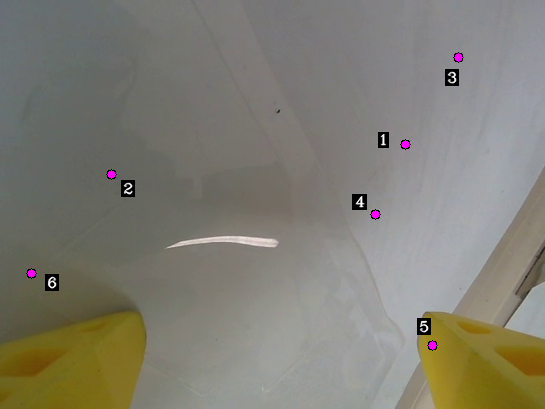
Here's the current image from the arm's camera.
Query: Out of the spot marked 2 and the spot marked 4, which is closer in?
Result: spot marked 2
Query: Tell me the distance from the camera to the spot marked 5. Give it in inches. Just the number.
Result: 3.4
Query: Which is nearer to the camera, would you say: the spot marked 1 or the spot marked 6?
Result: spot marked 6
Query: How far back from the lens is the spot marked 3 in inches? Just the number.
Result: 4.5
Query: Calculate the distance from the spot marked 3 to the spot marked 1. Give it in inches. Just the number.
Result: 1.3
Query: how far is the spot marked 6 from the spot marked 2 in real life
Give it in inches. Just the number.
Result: 1.2
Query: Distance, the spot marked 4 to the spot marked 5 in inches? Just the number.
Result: 2.0
